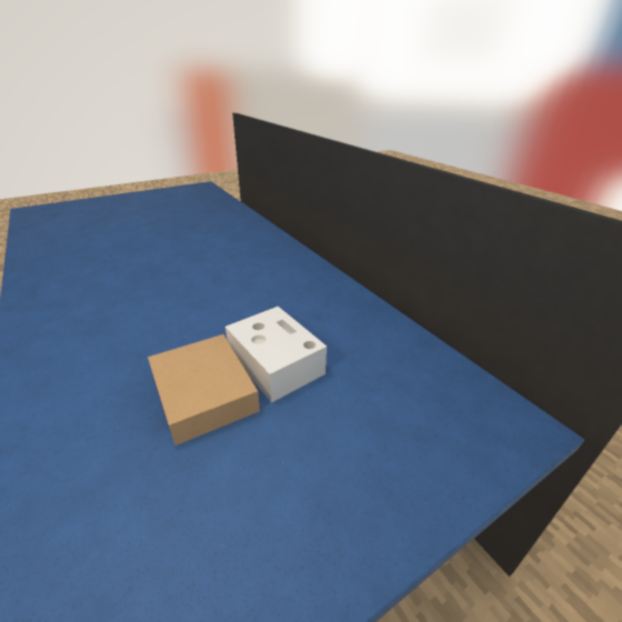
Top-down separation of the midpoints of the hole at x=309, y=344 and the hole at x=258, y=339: 4 in
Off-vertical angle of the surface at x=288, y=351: 90°
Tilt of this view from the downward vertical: 56°
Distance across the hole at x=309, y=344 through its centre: 1 in
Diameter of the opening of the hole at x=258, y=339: 1 in
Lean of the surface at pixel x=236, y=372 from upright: 90°
